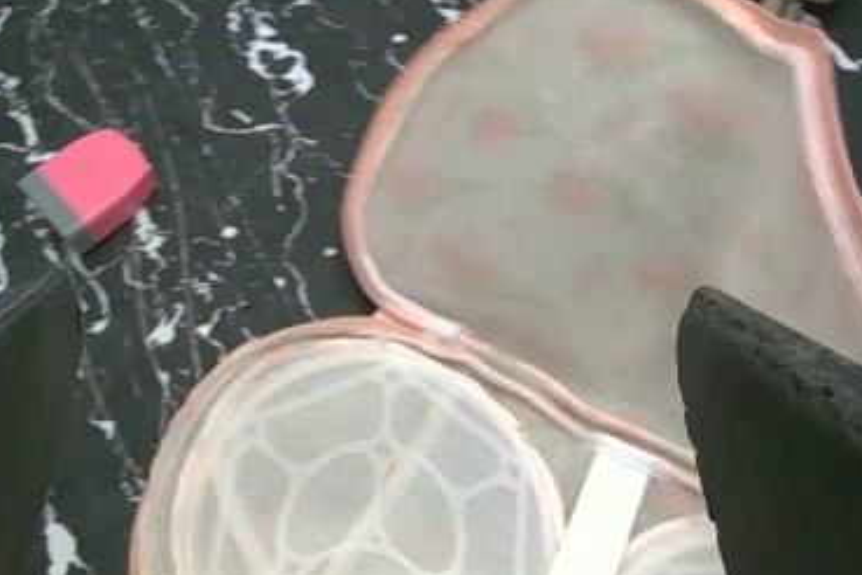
<question>Would turning the camera to the right make the pink eraser near (89,185) drift toward the edge of the frame?
A. yes
B. no</question>
<answer>A.</answer>
<question>Is the horizontal gap from the pink eraser near (89,185) to the right edge bigger than half the image width?
A. no
B. yes</question>
<answer>B.</answer>
